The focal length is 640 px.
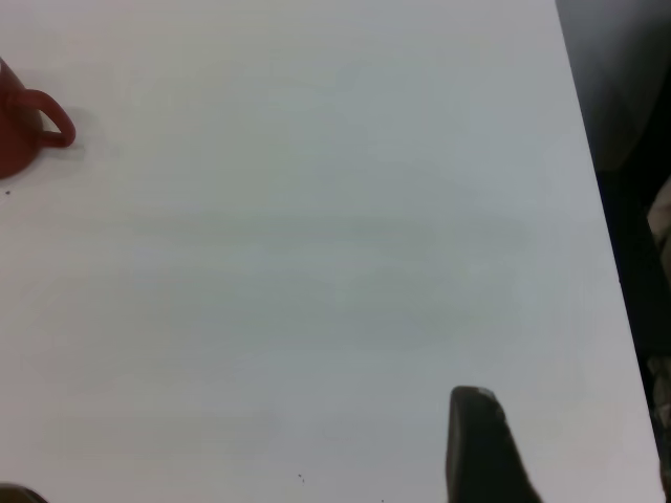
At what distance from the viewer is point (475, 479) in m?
0.092

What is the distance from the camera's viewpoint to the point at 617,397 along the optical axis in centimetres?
47.4

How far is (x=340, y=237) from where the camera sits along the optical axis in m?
0.542

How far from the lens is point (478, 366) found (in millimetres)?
486

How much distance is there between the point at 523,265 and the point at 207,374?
269 millimetres

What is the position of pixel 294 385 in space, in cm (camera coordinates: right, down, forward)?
(-2.7, 9.6, 47.9)

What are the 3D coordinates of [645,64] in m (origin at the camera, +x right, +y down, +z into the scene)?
(0.505, -0.309, 1.030)

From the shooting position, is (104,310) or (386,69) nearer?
(104,310)

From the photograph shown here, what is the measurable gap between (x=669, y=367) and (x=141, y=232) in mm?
693

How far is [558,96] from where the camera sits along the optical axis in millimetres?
616

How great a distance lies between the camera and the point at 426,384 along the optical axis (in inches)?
18.86

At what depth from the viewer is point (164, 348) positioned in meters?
0.494

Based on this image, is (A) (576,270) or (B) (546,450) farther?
(A) (576,270)

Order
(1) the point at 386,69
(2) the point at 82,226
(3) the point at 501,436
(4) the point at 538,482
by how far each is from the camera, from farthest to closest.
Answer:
(1) the point at 386,69, (2) the point at 82,226, (4) the point at 538,482, (3) the point at 501,436

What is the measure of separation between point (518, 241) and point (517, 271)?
0.029m

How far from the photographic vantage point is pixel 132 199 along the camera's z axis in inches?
22.08

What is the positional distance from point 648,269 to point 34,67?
0.781m
